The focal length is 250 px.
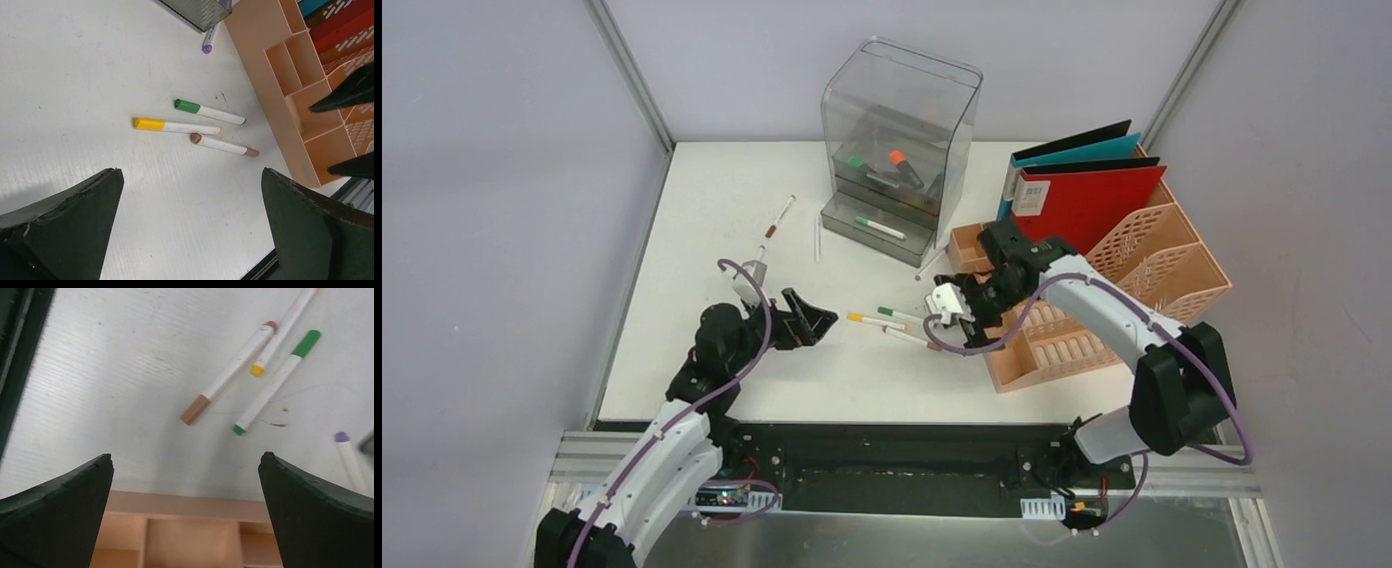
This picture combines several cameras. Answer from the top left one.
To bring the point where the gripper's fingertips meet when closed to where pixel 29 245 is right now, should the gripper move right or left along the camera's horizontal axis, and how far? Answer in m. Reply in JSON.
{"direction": "left", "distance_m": 0.044}

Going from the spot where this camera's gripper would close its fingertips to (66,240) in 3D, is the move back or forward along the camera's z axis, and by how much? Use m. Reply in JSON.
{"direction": "back", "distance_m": 0.062}

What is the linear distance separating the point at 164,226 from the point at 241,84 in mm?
252

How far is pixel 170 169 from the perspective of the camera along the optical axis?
28.1cm

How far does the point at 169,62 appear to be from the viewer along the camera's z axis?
12.33 inches

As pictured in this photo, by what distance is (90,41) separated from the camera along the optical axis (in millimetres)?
252

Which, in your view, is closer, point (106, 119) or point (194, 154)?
point (106, 119)

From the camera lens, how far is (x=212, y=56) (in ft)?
1.214

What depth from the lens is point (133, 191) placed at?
0.811 ft

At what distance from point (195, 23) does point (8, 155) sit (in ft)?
0.917

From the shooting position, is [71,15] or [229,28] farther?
[229,28]

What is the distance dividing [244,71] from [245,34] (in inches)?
2.20

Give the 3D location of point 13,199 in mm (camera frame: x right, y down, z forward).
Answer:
(-127, 43, 186)

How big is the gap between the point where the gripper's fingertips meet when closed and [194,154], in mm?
160

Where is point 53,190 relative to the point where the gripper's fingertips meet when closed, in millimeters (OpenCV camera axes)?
(-109, 20, 55)

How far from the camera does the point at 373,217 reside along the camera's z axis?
0.077m

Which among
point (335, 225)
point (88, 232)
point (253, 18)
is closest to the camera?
point (335, 225)

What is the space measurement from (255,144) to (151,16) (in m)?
0.232

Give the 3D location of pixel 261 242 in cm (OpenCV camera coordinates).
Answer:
(10.7, 14.5, 35.4)

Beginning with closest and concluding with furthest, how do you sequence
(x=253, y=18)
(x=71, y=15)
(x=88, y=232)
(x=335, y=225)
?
(x=335, y=225) < (x=88, y=232) < (x=71, y=15) < (x=253, y=18)

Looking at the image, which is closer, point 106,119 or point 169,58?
point 106,119

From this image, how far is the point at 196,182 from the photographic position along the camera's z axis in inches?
11.81

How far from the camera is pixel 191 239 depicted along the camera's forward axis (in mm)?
279

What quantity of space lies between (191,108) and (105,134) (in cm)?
11.2

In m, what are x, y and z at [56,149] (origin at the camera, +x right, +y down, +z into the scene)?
(-0.108, 0.008, 0.212)

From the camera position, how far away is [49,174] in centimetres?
20.4

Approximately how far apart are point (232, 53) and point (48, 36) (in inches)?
10.55
